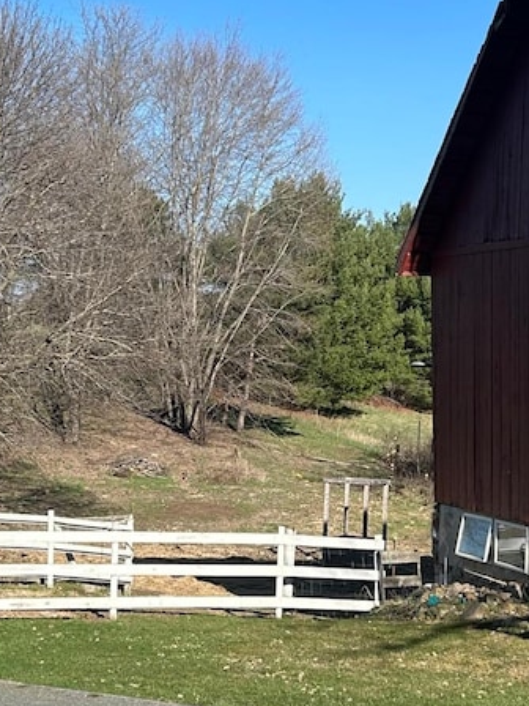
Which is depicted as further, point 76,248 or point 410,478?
point 410,478

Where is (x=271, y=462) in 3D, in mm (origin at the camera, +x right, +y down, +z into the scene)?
(238, 3692, 44234)

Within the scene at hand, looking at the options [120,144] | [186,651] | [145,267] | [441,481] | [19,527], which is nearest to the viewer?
[186,651]

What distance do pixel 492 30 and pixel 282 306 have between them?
3129 centimetres

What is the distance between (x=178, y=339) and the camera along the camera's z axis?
46.7 meters

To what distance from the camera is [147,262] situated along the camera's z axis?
41424mm

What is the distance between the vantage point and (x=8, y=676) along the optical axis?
38.1 feet

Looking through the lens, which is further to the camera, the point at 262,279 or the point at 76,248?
the point at 262,279

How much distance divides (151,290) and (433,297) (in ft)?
83.4

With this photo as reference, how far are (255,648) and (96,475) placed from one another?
24.6 meters

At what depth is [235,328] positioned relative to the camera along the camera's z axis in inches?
1853

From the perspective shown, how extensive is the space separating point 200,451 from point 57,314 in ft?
52.8

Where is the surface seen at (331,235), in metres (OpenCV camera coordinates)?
(2.53, -4.44, 49.70)

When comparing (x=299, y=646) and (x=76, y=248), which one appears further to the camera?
(x=76, y=248)

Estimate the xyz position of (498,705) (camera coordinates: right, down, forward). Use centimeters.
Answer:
(176, 265, 988)

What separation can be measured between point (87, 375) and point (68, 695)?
653 inches

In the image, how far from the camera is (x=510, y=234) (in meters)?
17.1

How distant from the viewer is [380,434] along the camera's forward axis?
2016 inches

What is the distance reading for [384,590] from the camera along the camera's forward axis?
870 inches

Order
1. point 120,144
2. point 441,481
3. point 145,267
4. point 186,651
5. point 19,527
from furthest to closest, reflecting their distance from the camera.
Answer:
point 120,144, point 145,267, point 19,527, point 441,481, point 186,651

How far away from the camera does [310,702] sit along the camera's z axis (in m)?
10.1

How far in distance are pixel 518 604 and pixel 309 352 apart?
3373 cm

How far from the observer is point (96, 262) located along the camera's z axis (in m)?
30.9
